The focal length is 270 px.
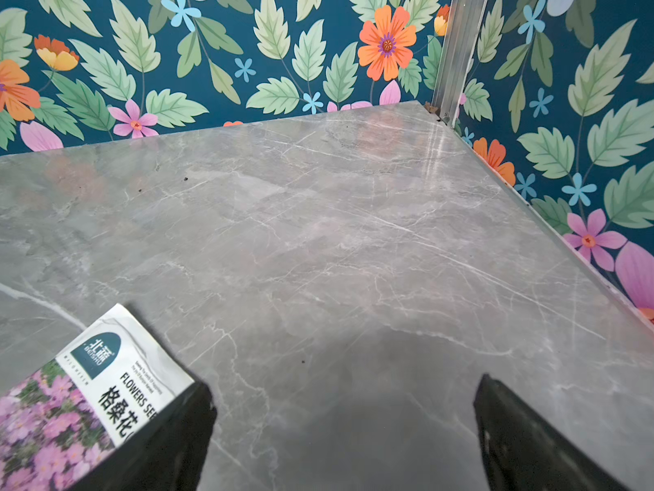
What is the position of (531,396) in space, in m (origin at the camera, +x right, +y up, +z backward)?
(0.120, -0.083, -0.160)

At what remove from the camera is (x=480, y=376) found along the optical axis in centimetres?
17.0

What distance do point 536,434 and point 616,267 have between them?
11.71 inches

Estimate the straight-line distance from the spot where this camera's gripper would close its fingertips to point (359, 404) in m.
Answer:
0.080

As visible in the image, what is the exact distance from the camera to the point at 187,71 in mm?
353

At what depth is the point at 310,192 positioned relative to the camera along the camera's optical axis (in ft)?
0.973

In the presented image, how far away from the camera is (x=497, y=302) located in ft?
0.659

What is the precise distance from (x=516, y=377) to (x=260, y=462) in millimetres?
156

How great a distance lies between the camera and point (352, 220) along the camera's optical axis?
0.265m

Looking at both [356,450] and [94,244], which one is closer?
[356,450]

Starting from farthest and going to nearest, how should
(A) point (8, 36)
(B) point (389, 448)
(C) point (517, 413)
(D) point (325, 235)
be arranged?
(A) point (8, 36) > (D) point (325, 235) > (B) point (389, 448) > (C) point (517, 413)

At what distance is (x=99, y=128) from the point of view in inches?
14.90

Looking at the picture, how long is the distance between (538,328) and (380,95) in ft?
1.150

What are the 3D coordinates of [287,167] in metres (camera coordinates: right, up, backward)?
(-0.047, 0.087, -0.328)

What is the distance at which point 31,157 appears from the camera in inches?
14.62

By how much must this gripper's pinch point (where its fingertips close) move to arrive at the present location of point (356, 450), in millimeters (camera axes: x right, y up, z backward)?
(9, -54, -55)

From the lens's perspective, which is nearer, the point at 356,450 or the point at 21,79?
the point at 356,450

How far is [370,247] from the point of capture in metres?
0.243

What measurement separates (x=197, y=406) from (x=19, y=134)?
19.52 inches

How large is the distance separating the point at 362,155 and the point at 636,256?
278mm

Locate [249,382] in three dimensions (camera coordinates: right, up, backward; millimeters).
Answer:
(-48, -80, -176)

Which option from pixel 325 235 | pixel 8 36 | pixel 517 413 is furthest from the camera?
pixel 8 36

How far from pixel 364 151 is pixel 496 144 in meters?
0.183

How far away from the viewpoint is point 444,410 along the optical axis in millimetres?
160

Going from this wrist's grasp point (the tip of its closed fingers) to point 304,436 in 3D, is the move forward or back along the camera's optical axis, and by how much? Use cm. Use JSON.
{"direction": "forward", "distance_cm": 6.1}

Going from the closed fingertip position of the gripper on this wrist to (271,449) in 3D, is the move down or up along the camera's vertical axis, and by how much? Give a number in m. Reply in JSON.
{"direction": "down", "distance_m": 0.054}

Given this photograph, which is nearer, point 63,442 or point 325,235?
point 63,442
